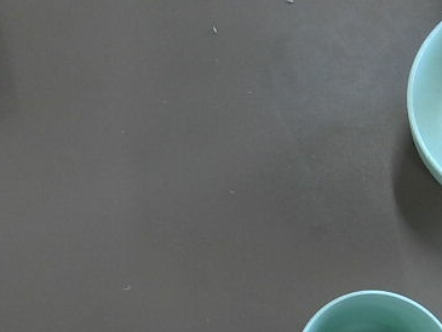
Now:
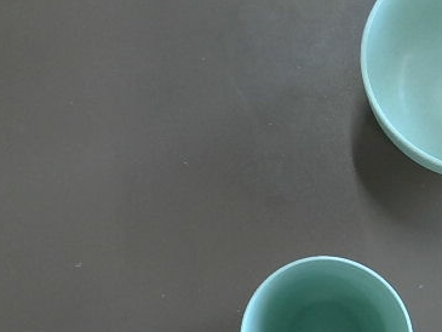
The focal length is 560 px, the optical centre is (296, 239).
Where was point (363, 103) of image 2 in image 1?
[405, 138]
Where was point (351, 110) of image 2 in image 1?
[392, 145]
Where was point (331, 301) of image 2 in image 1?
[371, 330]
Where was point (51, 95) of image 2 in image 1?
[103, 124]
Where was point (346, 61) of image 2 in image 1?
[388, 97]
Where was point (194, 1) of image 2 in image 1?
[242, 37]
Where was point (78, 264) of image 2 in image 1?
[126, 288]
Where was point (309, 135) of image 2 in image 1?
[351, 167]
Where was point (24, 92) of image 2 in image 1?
[78, 121]
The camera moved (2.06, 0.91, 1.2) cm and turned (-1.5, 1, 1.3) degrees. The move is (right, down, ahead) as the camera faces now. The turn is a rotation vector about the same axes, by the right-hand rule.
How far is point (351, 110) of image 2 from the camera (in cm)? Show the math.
Match in image 1: (392, 145)
Lens distortion: small
With the camera's turn undone = (392, 145) rotated by (1.5, -1, -1.3) degrees = (380, 128)
Disparity in x = 380 - 351 = 29 px
Pixels from centre = 380 - 296 = 84 px
Depth = (focal length × move right - pixels from centre × move ahead) / disparity = (560 × 2.06 - 84 × 1.2) / 29 = (1153.6 - 100.8) / 29 = 1052.8 / 29 = 36.3 cm
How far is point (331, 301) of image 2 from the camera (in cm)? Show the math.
Match in image 1: (371, 330)
Lens distortion: small
With the camera's turn undone = (371, 330) rotated by (1.5, -1, -1.3) degrees = (363, 313)
Disparity in x = 363 - 331 = 32 px
Pixels from centre = 363 - 296 = 67 px
Depth = (focal length × move right - pixels from centre × move ahead) / disparity = (560 × 2.06 - 67 × 1.2) / 32 = (1153.6 - 80.4) / 32 = 1073.2 / 32 = 33.5 cm
